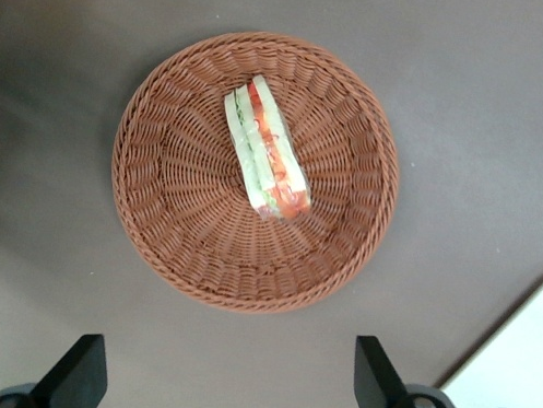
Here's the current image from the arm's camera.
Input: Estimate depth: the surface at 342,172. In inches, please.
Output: 18.4 in.
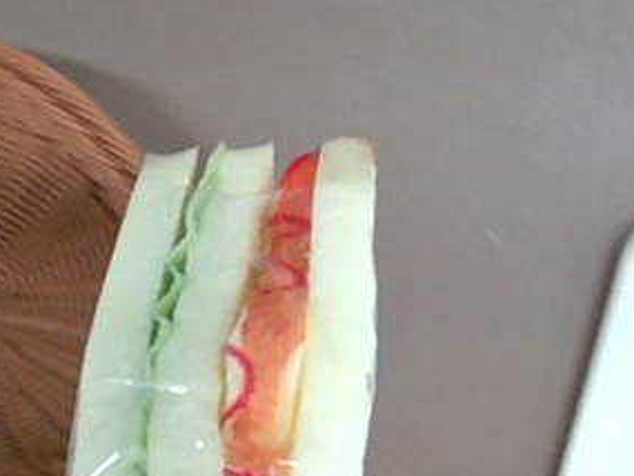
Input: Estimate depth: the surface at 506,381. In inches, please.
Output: 19.0 in.
